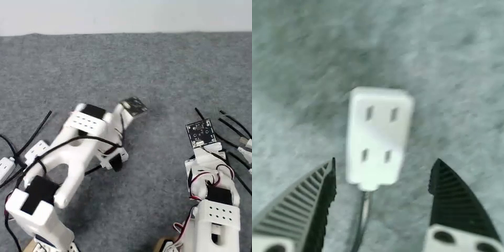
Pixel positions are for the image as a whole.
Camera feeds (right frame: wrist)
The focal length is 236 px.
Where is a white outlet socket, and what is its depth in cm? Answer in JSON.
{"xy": [378, 139], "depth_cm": 12.4}
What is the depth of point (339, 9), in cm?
11.9
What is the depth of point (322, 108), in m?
0.137
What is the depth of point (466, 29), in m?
0.121
